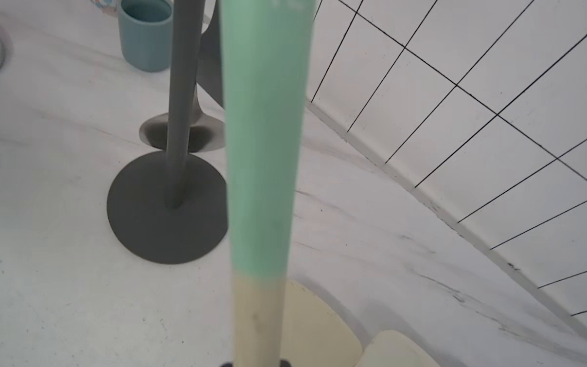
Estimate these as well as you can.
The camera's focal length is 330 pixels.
Prompt: Depth estimate for the point at x=104, y=202, please. Answer in a sentence.
Response: The estimated depth of the point at x=104, y=202 from the camera is 33.6 centimetres.

Prompt: Let me know the depth of the point at x=322, y=312. Answer in a sentence.
Response: Measured from the camera, the point at x=322, y=312 is 31.6 centimetres away.

Prompt: distance camera the point at x=517, y=302
Answer in a sentence.
Response: In camera coordinates, the point at x=517, y=302 has a depth of 47.1 centimetres.

Prompt: Let me know the depth of the point at x=380, y=276. Answer in a sentence.
Response: Relative to the camera, the point at x=380, y=276 sits at a depth of 41.4 centimetres.

Prompt: Is the point at x=424, y=306 farther from the camera than the point at x=318, y=309, or is it the other way around? Answer in a sentence.
Response: Of the two, the point at x=424, y=306 and the point at x=318, y=309, the farther is the point at x=424, y=306.

Prompt: From where this photo was taken, how far away is the point at x=315, y=210? Tell me briefly.
Response: The depth at the point at x=315, y=210 is 43.2 centimetres.

